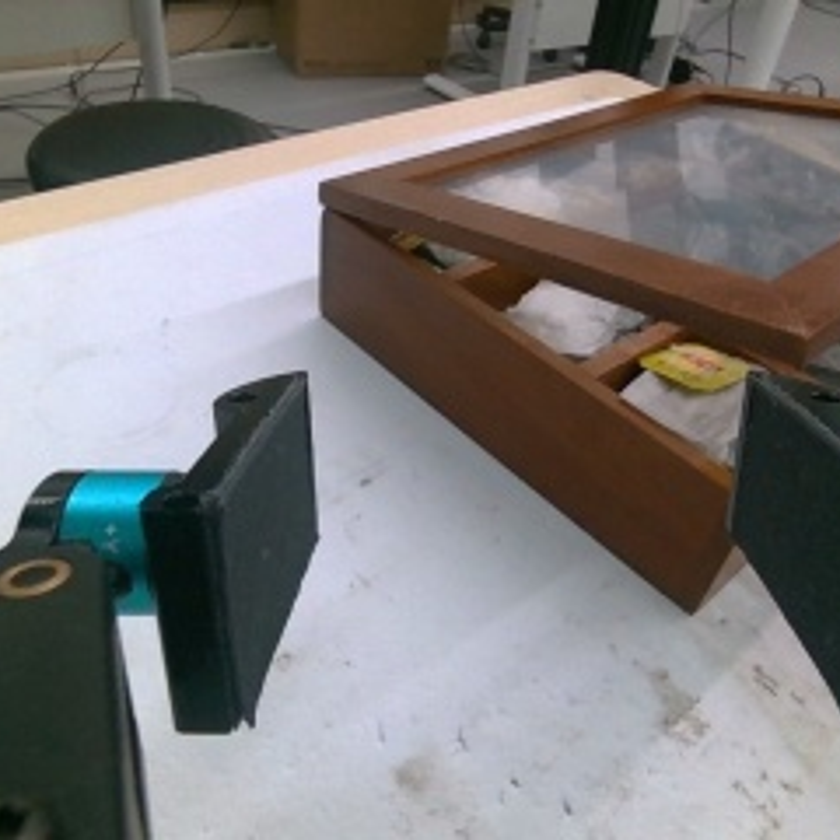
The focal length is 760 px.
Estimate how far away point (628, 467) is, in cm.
22.7
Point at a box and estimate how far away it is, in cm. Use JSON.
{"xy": [337, 36], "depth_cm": 238.3}
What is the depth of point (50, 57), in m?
2.213
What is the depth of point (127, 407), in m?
0.272
